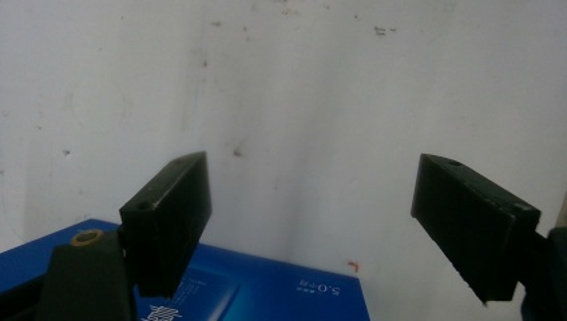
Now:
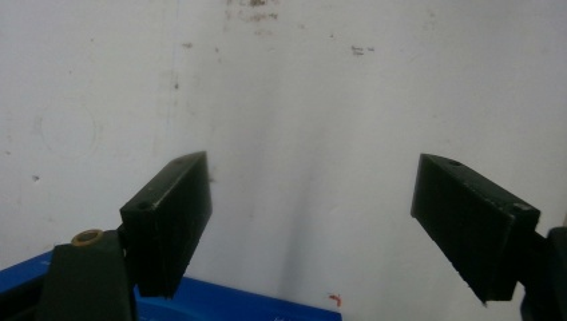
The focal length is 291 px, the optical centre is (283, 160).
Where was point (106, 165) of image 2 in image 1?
[135, 139]
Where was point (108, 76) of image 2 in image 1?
[138, 54]
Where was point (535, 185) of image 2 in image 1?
[542, 159]
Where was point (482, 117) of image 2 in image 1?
[495, 95]
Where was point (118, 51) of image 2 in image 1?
[147, 29]
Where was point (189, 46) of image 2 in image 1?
[218, 24]
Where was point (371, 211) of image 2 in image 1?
[388, 184]
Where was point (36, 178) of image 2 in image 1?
[67, 152]
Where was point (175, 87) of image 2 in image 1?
[204, 65]
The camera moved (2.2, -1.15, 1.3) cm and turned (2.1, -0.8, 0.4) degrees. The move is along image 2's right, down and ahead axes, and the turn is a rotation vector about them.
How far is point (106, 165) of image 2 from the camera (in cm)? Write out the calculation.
Same point in image 1: (135, 139)
Lens distortion: small
With the camera's turn undone = (135, 139) rotated by (-2.1, 0.8, -0.4) degrees = (140, 151)
Shift in x = 140 - 106 = 34 px
Pixels from centre = 140 - 283 = -143 px
Depth = (focal length * move right - pixels from centre * move ahead) / shift = (291 * 2.2 - (-143) * 1.3) / 34 = (640.2 - (-185.9)) / 34 = 826.1 / 34 = 24.3 cm
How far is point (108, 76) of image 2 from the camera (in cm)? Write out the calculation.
Same point in image 1: (138, 54)
Lens distortion: small
With the camera's turn undone = (138, 54) rotated by (-2.1, 0.8, -0.4) degrees = (144, 68)
Shift in x = 144 - 108 = 36 px
Pixels from centre = 144 - 283 = -139 px
Depth = (focal length * move right - pixels from centre * move ahead) / shift = (291 * 2.2 - (-139) * 1.3) / 36 = (640.2 - (-180.7)) / 36 = 820.9 / 36 = 22.8 cm
